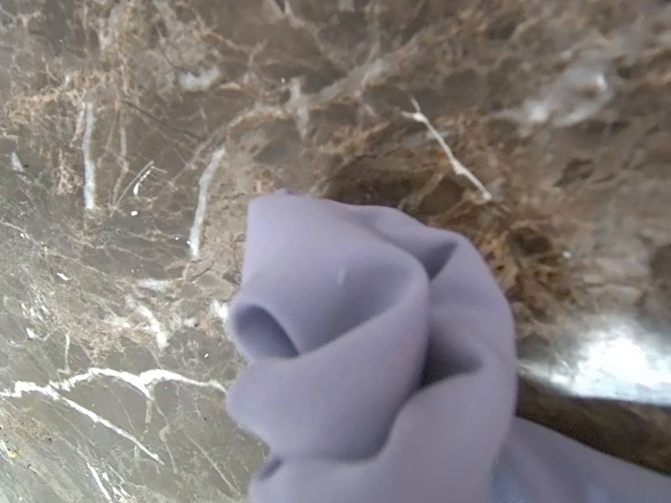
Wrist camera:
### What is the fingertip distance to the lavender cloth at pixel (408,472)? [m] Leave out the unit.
0.034

